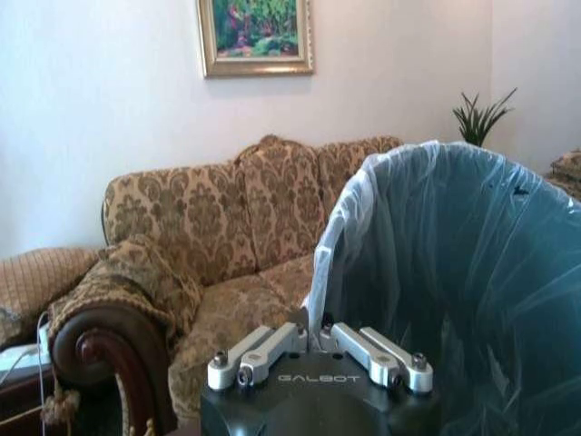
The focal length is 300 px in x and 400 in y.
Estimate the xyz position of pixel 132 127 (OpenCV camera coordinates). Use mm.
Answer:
(-980, -423, 1793)

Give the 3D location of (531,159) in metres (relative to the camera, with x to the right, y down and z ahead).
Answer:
(2.373, -0.450, 2.900)

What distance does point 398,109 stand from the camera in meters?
2.649

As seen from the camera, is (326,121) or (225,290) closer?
(225,290)

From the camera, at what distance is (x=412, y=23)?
2638 mm

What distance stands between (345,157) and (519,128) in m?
2.189

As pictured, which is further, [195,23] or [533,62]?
[533,62]

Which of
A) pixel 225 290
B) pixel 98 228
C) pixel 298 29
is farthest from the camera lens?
pixel 298 29

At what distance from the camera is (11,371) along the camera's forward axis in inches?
39.50

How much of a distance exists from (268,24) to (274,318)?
1.591 metres

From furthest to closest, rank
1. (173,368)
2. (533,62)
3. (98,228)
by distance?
(533,62) > (98,228) > (173,368)

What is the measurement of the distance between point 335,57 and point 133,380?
2116 mm

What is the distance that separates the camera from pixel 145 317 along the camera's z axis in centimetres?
107.3

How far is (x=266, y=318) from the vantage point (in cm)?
124.6

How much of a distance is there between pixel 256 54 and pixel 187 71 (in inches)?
19.09

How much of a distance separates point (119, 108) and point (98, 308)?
3.674 ft

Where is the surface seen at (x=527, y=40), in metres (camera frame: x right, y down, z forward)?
(2.268, -1.298, 2.819)

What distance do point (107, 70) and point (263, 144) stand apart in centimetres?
97.1

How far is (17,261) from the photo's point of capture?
1.353 m

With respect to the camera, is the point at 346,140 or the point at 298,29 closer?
the point at 298,29

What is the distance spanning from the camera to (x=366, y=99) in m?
2.497

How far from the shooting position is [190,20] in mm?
1878

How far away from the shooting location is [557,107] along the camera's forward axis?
8.824 ft
